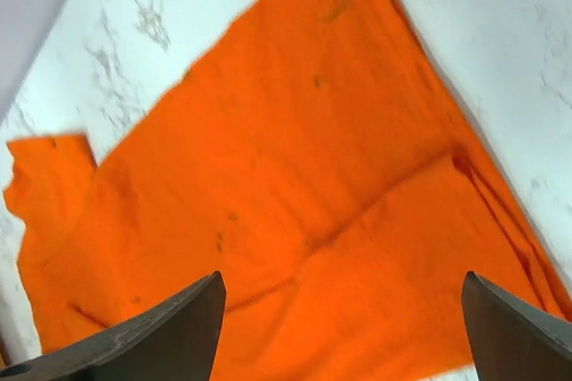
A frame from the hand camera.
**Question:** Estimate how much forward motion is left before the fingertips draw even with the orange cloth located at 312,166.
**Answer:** Approx. 168 mm.

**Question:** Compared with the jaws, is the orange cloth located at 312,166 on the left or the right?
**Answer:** Left.

